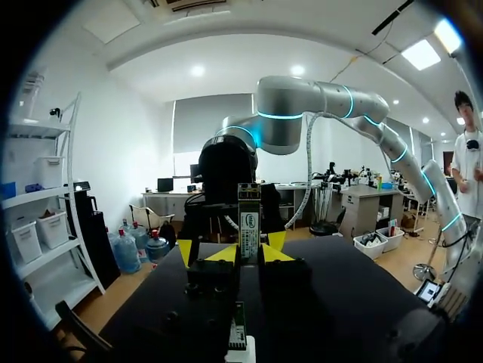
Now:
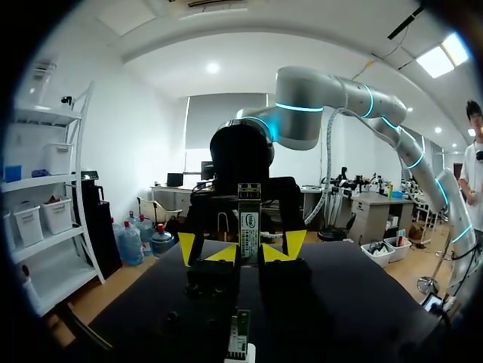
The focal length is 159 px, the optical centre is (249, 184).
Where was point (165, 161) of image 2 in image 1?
[154, 166]
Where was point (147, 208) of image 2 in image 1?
[140, 215]
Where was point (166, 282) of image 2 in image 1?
[167, 284]
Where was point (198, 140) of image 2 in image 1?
[186, 144]
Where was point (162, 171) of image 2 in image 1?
[152, 176]
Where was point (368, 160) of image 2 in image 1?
[355, 154]
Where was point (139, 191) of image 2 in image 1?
[131, 199]
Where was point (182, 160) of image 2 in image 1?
[171, 164]
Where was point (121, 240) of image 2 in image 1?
[117, 248]
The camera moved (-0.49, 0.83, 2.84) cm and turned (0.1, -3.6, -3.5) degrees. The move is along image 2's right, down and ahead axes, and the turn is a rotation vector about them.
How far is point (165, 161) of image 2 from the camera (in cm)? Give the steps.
Same point in image 1: (154, 166)
Lens distortion: too large to triangulate
Depth by eye ≈ 279.8 cm
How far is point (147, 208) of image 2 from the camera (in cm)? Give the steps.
Same point in image 1: (140, 215)
Lens distortion: too large to triangulate
Depth by eye ≈ 172.7 cm
